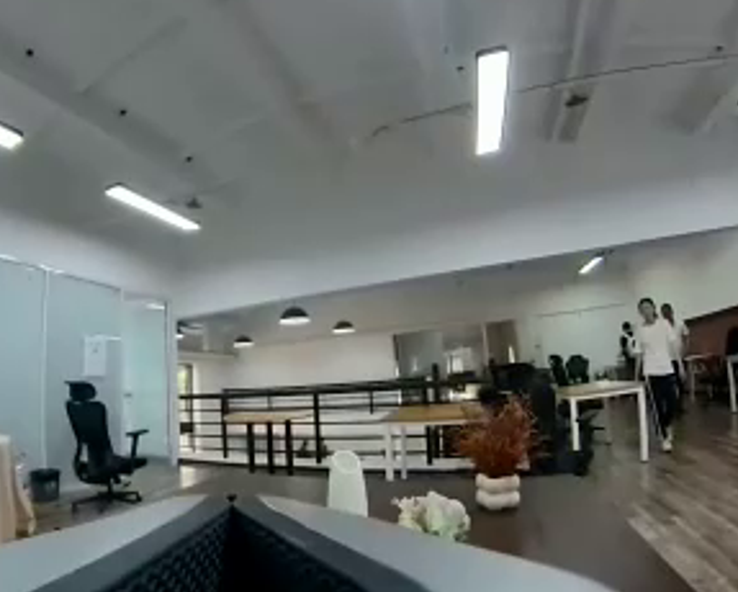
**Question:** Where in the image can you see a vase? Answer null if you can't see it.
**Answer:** <345, 485>

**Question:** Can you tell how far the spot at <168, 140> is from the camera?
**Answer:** 3.44 meters

